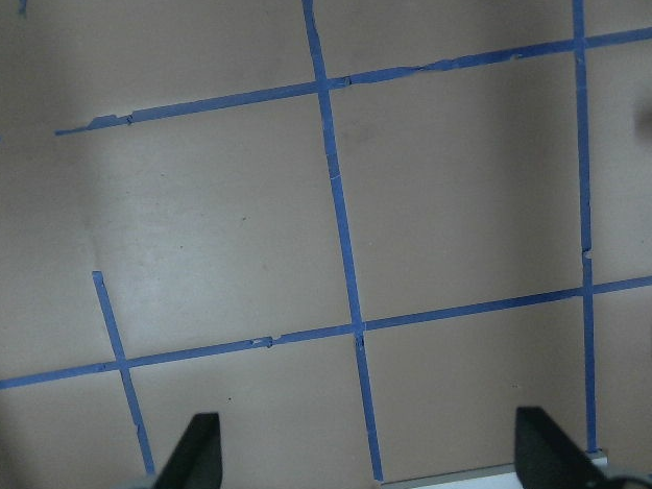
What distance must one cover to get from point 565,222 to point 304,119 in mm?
275

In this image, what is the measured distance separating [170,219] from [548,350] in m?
0.409

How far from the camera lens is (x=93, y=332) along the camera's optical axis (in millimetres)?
495

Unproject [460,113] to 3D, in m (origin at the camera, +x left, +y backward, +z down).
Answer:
(-0.125, -0.452, -0.123)

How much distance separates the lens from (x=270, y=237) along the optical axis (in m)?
0.476

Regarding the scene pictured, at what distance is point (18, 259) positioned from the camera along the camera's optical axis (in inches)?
18.74

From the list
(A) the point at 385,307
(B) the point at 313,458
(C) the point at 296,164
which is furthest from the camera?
(B) the point at 313,458

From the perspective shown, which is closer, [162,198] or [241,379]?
[162,198]

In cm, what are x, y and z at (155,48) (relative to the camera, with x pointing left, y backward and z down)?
(15.2, -43.5, -17.5)

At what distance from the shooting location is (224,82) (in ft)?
1.452

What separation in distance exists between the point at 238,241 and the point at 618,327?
1.322 ft

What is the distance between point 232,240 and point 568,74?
13.85 inches

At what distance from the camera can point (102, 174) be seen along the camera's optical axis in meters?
0.459

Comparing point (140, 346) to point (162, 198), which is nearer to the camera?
point (162, 198)

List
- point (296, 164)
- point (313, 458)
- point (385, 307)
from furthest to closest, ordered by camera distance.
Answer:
point (313, 458) → point (385, 307) → point (296, 164)

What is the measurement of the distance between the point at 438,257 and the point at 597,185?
0.168 meters

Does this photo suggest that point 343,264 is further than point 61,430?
No

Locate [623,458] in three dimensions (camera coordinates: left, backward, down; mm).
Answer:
(-335, -541, 241)

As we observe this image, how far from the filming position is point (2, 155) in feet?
1.488

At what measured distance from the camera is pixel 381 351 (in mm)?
505

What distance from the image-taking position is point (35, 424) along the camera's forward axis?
51.7 cm

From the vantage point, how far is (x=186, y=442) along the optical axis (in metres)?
0.126

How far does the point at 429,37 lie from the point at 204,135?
0.223 metres
